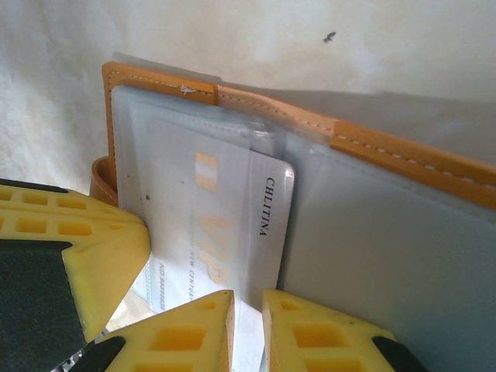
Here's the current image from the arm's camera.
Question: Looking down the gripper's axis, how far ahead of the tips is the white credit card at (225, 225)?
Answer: approx. 10 millimeters

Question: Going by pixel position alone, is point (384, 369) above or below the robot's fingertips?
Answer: below

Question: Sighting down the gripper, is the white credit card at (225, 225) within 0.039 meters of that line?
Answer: yes

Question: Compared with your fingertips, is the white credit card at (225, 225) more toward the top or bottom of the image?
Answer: top

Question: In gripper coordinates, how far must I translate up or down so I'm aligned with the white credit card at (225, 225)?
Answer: up by 23 millimeters

